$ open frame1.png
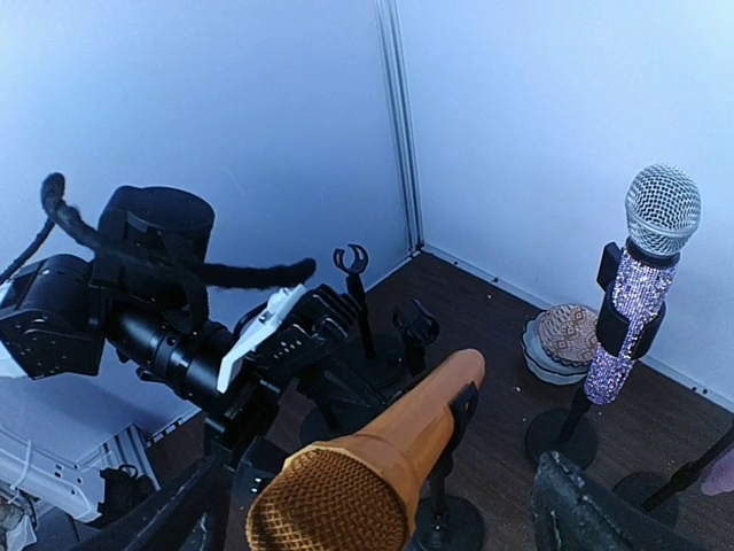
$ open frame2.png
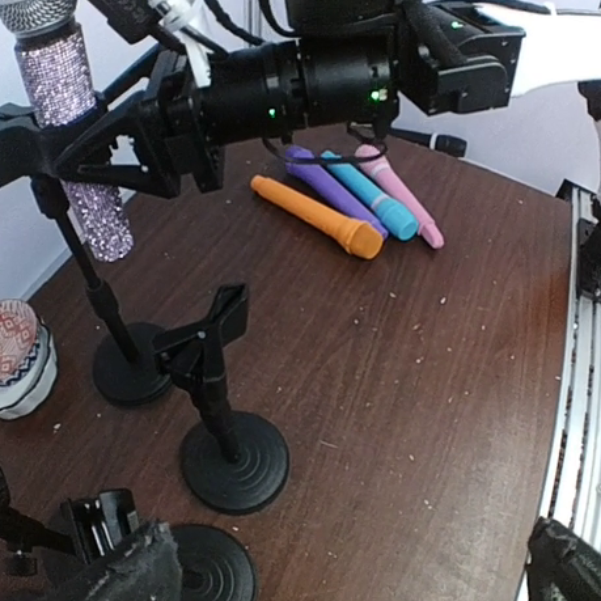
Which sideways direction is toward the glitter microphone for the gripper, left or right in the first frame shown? right
